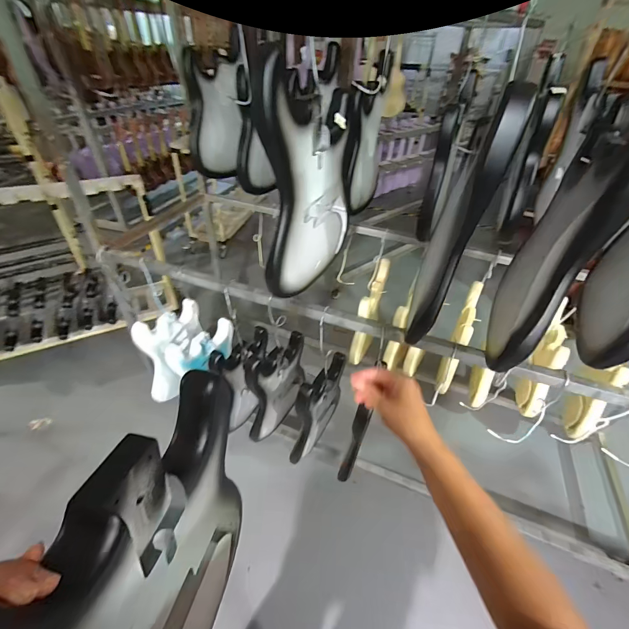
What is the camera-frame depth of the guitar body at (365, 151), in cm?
108.3
